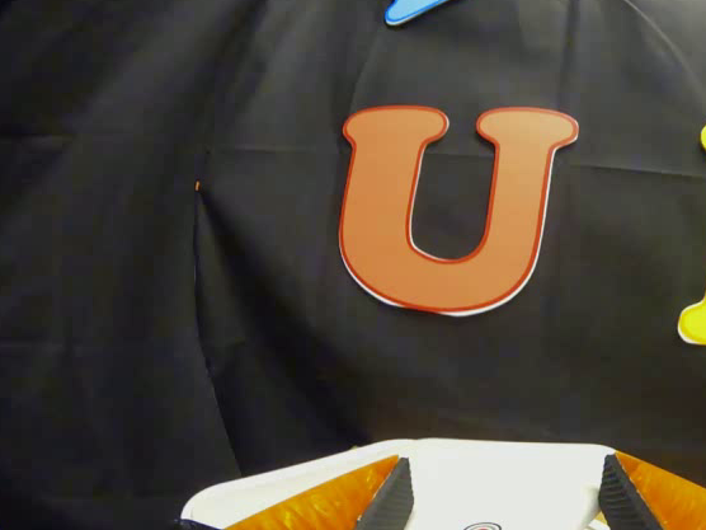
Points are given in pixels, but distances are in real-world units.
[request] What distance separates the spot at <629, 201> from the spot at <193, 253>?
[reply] 60.7 centimeters
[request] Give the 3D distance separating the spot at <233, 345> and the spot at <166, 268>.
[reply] 16.8 centimeters
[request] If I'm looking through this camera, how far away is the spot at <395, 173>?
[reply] 47.8 centimeters
